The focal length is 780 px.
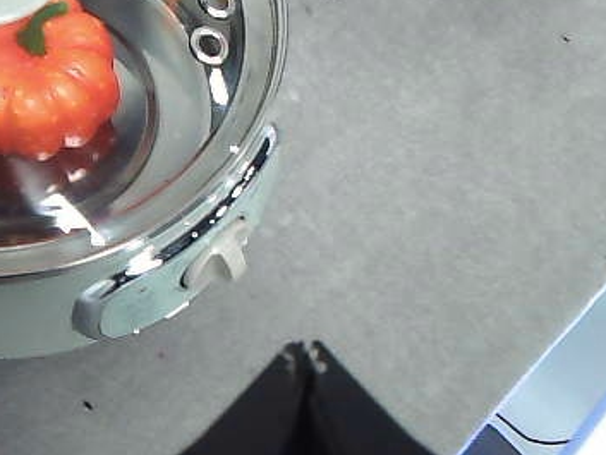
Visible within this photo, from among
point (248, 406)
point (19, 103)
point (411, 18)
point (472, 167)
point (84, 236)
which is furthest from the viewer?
point (411, 18)

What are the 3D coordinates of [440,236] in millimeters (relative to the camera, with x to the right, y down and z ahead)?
(83, 5, 468)

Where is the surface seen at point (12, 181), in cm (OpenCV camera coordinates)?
(-14.2, -2.3, 38.2)

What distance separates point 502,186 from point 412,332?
11.5 cm

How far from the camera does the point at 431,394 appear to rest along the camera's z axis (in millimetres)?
432

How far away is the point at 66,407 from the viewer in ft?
1.29

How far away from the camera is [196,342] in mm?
418

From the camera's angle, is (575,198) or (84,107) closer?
(84,107)

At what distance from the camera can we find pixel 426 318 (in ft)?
1.47

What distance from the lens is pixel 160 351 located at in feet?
1.35

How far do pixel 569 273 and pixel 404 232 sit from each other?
0.10 meters

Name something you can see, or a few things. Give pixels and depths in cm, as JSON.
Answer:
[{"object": "orange pumpkin", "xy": [23, 79], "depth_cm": 33.5}, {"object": "pot", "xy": [2, 277], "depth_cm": 27.5}]

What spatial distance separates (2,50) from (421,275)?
0.837ft

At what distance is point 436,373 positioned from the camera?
43.7cm

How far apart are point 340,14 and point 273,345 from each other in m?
0.23

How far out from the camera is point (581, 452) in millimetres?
432

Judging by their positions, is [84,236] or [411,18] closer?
[84,236]

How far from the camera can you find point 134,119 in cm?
42.6
